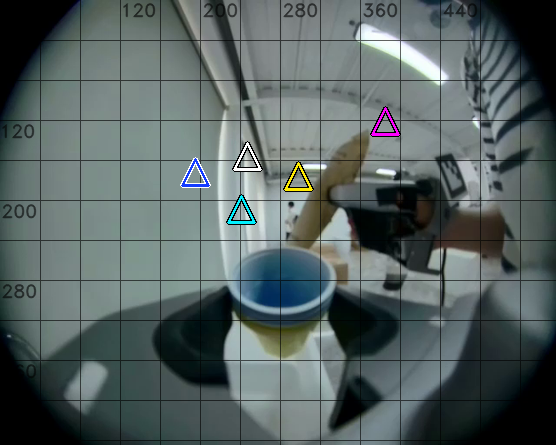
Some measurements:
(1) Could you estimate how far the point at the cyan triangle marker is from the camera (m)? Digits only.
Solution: 1.30
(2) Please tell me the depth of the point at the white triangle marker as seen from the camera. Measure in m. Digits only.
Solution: 2.12
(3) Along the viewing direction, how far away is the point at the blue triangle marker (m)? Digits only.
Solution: 0.78
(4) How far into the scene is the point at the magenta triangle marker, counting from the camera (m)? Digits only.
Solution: 1.63
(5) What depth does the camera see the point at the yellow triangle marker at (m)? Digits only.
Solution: 4.06
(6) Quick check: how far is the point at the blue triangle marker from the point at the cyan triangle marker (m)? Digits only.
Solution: 0.59
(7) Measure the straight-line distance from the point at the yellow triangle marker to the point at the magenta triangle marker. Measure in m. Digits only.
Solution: 2.78
